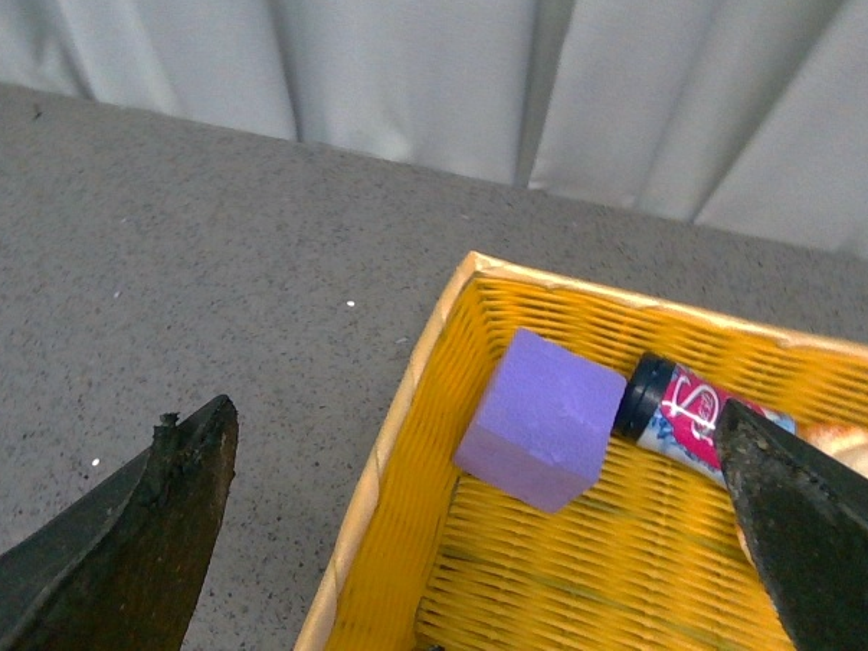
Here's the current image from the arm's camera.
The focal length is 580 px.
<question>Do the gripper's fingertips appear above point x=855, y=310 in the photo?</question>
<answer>No.</answer>
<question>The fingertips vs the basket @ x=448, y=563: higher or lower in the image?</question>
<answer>In the image, the fingertips appear higher than the basket @ x=448, y=563.</answer>
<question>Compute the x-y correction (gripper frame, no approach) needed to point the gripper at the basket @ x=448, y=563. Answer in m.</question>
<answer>The sideways and vertical offset from the gripper's axis to the basket @ x=448, y=563 is 0.006 m to the right and 0.183 m down.</answer>
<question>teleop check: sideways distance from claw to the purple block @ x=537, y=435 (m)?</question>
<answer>Seen from the wrist camera, the purple block @ x=537, y=435 is offset from the fingertips by 0.043 m to the right.</answer>
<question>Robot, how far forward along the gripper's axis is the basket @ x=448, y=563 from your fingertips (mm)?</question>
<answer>In the gripper's forward direction, the gap from the tips to the basket @ x=448, y=563 measures 105 mm.</answer>
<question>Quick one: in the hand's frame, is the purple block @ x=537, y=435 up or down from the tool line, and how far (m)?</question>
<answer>For the arm to point straight at the purple block @ x=537, y=435, its up/down shift in the tool frame is 0.106 m down.</answer>
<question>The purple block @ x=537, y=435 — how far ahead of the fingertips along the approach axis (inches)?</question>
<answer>To be level with the purple block @ x=537, y=435, the gripper must still advance 4.4 in.</answer>
